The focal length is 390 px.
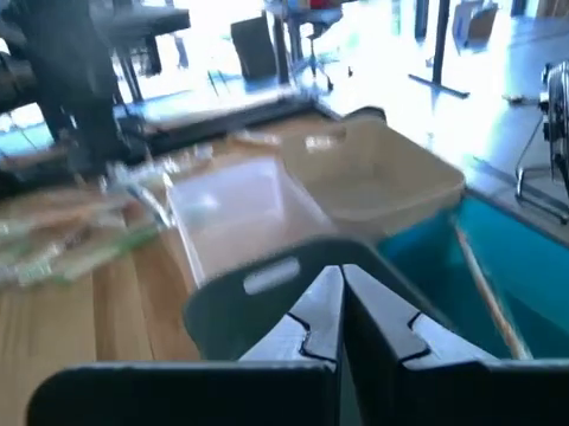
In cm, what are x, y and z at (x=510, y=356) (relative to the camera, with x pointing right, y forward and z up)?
(17.1, 27.7, -10.9)

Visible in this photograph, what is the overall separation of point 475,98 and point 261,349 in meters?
3.149

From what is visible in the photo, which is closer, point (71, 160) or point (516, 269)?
point (516, 269)

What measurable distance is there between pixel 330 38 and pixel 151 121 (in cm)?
329.1

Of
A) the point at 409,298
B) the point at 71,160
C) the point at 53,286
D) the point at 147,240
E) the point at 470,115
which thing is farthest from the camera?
the point at 470,115

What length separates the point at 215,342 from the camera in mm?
282

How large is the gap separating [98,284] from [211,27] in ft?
10.889

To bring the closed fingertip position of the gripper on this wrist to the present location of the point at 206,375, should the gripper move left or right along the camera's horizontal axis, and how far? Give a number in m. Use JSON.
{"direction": "left", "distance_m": 0.025}

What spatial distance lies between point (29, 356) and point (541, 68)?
385.2cm

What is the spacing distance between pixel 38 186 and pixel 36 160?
8.2cm

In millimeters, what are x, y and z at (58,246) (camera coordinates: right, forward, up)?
(-259, 458, -39)

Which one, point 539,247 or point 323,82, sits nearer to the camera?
point 539,247

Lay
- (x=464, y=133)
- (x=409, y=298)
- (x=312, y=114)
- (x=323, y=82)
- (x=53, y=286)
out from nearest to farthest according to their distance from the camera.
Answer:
(x=409, y=298)
(x=53, y=286)
(x=312, y=114)
(x=464, y=133)
(x=323, y=82)

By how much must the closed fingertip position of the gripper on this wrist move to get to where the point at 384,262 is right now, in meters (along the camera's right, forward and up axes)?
(0.054, 0.162, -0.017)

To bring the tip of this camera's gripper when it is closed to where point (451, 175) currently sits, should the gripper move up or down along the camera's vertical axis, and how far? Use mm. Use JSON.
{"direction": "up", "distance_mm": 54}

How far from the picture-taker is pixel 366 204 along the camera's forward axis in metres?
0.464

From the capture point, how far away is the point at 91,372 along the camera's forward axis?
0.116 feet

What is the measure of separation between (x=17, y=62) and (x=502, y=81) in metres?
3.328

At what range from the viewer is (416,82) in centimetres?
315.2

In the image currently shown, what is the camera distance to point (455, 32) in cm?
361.1

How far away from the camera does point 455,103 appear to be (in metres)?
2.706

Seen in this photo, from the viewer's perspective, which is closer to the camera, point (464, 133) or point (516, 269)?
point (516, 269)

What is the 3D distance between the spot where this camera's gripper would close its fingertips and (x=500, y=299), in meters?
0.242

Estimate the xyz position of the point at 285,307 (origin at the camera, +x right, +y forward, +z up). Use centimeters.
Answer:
(0.1, 31.7, -7.8)

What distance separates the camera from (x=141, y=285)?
1.321ft

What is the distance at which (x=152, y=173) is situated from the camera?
20.98 inches

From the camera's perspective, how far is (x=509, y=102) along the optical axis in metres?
2.612
